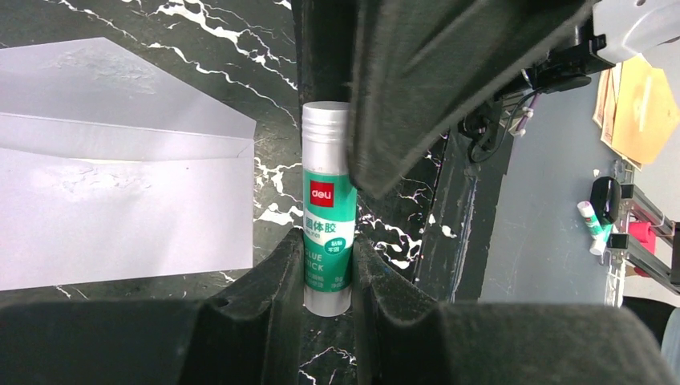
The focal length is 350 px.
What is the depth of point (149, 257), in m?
0.25
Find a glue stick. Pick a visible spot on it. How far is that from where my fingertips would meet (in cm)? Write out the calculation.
Where the fingertips would meet: pixel (328, 237), depth ≈ 14.9 cm
Glue stick: pixel (329, 192), depth ≈ 11.6 cm
Ahead = object depth − fingertip depth = 11.6 − 14.9 = -3.3 cm
Right of the fingertips ≈ 0.1 cm
Down from the fingertips ≈ -1.9 cm
Distance = √(ahead² + right² + down²) = √((-3.3)² + 0.1² + (-1.9)²) = 3.8 cm
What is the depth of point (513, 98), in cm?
49.8
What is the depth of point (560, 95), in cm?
60.2
